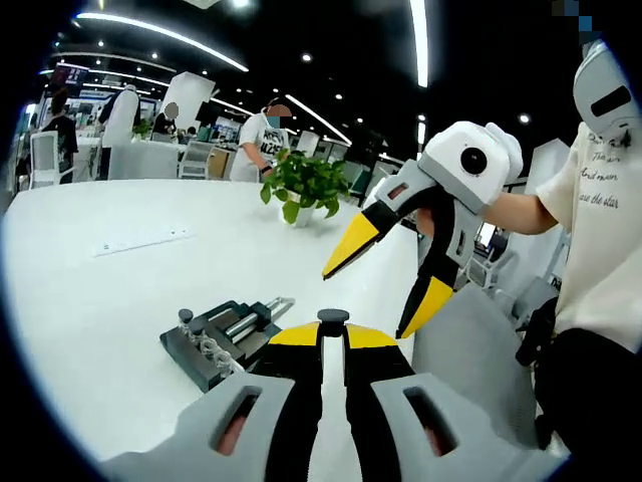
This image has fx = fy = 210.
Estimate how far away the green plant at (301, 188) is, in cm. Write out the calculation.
Actual size: about 27.2 cm
Opposite edges: (265, 180), (337, 197)
Size in pixels = sqrt((337 - 265)^2 + (197 - 180)^2) = 74 px
Distance = focal length * actual size / size in pixels = 210 * 27.2 / 74 = 77.2 cm
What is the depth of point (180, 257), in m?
0.36
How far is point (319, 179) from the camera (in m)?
0.75
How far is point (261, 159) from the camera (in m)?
1.47
